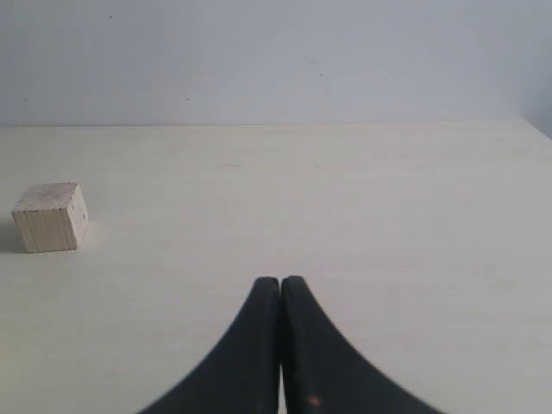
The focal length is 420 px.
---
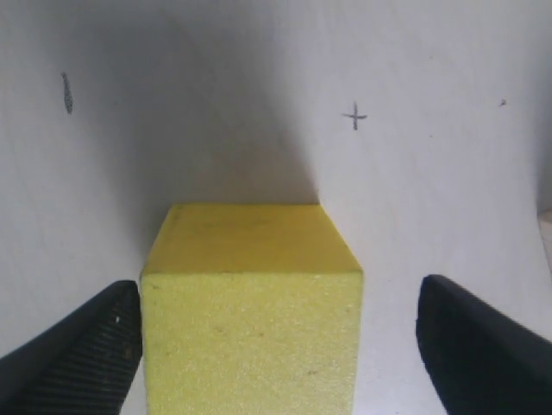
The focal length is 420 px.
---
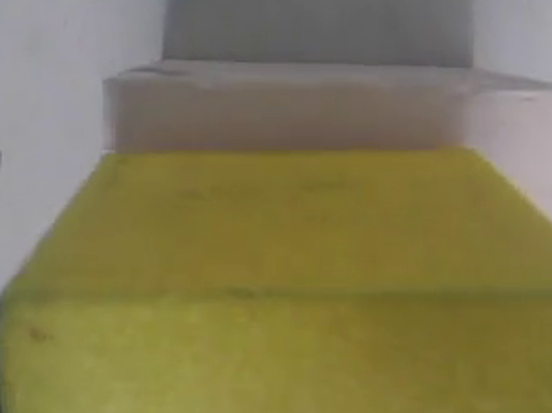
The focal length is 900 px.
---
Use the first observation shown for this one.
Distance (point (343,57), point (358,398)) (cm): 61.6
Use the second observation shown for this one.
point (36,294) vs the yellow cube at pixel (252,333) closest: yellow cube at pixel (252,333)
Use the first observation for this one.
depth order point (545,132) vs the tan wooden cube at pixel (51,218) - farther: point (545,132)
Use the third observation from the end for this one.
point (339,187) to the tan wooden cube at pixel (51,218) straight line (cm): 31.5
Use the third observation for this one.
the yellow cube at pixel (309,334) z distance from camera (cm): 8.4
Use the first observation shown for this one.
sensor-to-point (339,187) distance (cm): 52.2
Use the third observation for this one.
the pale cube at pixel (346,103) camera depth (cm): 14.6
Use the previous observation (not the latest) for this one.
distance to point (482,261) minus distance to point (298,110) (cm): 2.6
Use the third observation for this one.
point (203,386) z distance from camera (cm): 8.4
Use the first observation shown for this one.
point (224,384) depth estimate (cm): 6.7
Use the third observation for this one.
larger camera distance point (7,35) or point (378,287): point (7,35)
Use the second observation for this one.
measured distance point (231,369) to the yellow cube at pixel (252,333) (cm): 1.2
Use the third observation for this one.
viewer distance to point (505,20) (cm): 22.5
